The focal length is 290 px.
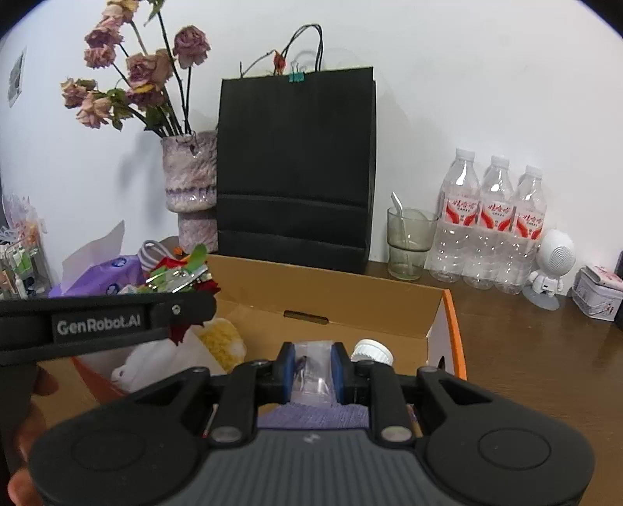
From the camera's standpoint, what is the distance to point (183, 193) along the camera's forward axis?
1.559 ft

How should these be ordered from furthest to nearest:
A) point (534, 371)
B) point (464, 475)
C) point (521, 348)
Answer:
point (521, 348) > point (534, 371) > point (464, 475)

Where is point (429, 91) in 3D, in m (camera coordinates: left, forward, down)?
(-0.193, 0.376, -0.314)

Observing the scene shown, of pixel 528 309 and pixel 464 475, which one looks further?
pixel 528 309

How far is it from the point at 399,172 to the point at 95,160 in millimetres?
908

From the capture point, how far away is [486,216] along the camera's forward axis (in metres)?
0.393

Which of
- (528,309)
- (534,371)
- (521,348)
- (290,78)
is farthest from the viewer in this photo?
(528,309)

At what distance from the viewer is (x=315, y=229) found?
43.4cm

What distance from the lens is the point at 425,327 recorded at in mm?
323

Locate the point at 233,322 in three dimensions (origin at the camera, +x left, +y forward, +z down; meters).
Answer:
(0.102, 0.357, 0.054)

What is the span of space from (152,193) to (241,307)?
19.87 inches

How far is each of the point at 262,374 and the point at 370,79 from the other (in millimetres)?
375

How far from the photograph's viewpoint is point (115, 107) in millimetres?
369

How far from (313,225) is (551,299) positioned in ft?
1.487

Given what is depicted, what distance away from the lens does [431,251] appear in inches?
18.15

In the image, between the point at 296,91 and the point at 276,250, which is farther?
the point at 276,250

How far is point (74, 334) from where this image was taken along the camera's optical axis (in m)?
0.068

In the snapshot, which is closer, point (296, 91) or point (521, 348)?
point (521, 348)

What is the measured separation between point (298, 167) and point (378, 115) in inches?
6.98

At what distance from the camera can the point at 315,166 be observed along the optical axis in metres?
0.394

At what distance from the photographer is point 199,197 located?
483 mm

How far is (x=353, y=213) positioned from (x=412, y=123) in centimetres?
20.1

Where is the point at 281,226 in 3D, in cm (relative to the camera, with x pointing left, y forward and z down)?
(5.0, 45.1, -8.5)
